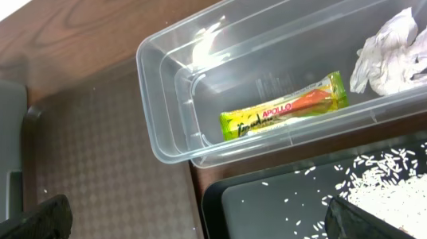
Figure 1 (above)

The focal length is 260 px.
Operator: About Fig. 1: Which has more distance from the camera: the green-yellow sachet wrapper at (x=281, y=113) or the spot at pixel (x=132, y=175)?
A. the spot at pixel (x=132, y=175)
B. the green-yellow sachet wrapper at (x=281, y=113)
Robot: A.
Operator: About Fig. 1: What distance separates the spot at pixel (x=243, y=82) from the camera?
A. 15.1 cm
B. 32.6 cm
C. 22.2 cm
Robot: B.
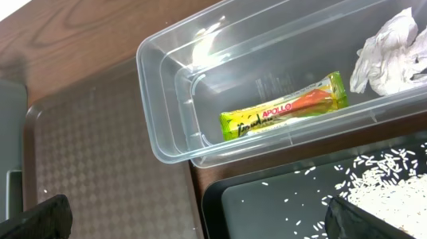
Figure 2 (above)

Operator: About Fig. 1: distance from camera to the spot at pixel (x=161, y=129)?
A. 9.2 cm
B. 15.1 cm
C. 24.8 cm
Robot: C.
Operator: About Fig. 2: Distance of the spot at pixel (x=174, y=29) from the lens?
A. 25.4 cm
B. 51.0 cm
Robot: A.
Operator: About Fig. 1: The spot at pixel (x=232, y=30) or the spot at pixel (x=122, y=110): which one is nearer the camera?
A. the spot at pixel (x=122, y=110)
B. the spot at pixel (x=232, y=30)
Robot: B.
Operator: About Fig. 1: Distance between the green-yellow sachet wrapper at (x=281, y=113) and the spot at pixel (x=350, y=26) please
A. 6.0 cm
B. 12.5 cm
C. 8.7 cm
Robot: B.
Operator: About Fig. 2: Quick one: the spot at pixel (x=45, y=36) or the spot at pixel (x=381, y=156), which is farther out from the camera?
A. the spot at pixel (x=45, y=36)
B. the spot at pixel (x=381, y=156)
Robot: A.
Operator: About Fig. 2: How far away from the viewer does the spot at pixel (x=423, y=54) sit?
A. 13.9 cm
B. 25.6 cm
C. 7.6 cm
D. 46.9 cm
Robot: B.
